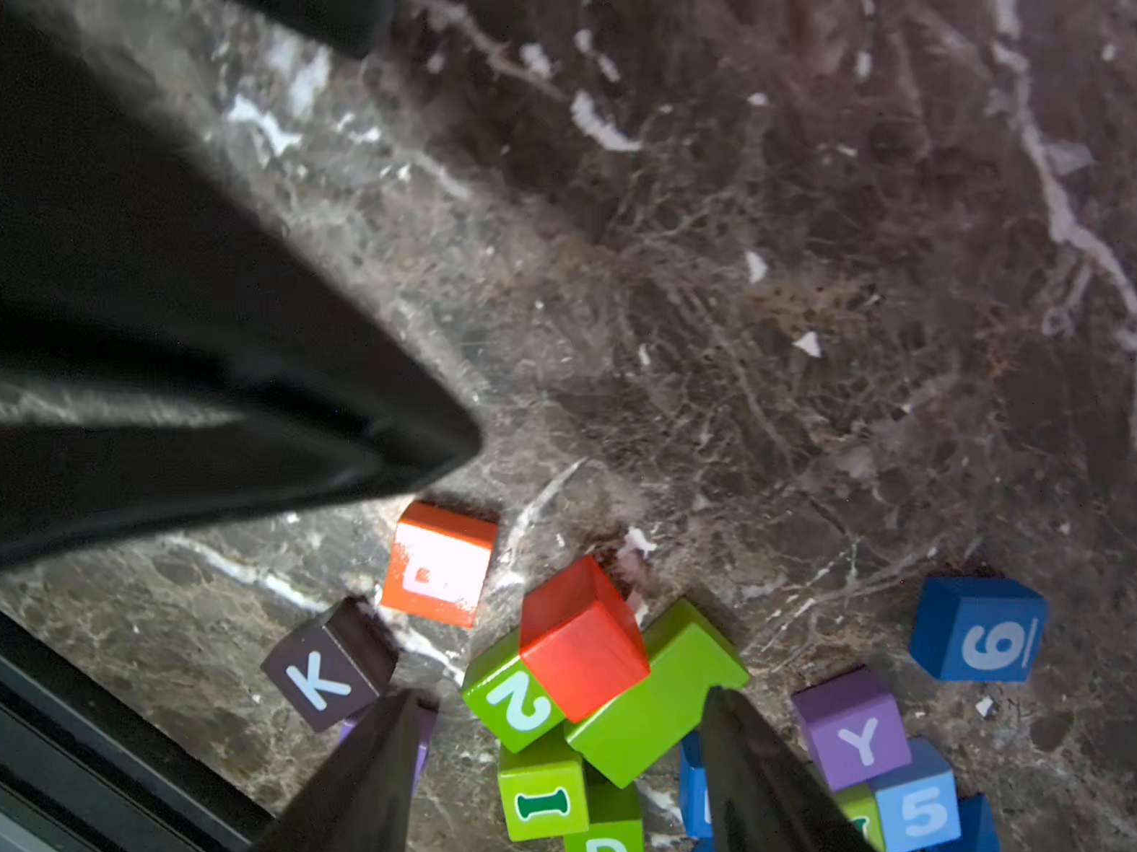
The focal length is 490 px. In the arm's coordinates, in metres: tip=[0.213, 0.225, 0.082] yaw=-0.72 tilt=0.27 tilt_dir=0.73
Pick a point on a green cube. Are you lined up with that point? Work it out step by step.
Green cube: at (624, 737)
Going straight down, the gripper lands at: (549, 561)
Error right in the image ≈ 0.024 m
Error up in the image ≈ -0.052 m
Image right, in the arm's axes = (cos(yaw), sin(yaw)) = (cos(-0.72), sin(-0.72)) = (0.752, -0.659)
Image up, in the arm's axes = (-sin(yaw), cos(yaw)) = (0.659, 0.752)
Move = error right × image right + error up × image up = 0.024 × (0.752, -0.659) + (-0.052) × (0.659, 0.752) = (-0.016, -0.055) m
New position = tip + move = (0.213, 0.225) + (-0.016, -0.055) = (0.197, 0.170) m
Distance to move = √((-0.016)² + (-0.055)²) = 0.057 m
Lined up (within 0.02 m)? 0.057 ≥ 0.02, so no
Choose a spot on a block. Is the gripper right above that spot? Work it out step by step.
Block: at (979, 617)
Going straight down, the gripper lands at: (549, 561)
Error right in the image ≈ 0.138 m
Error up in the image ≈ -0.012 m
Image right, in the arm's axes = (cos(yaw), sin(yaw)) = (cos(-0.72), sin(-0.72)) = (0.752, -0.659)
Image up, in the arm's axes = (-sin(yaw), cos(yaw)) = (0.659, 0.752)
Move = error right × image right + error up × image up = 0.138 × (0.752, -0.659) + (-0.012) × (0.659, 0.752) = (0.096, -0.100) m
New position = tip + move = (0.213, 0.225) + (0.096, -0.100) = (0.309, 0.125) m
Distance to move = √(0.096² + (-0.100)²) = 0.139 m
Lined up (within 0.02 m)? 0.139 ≥ 0.02, so no
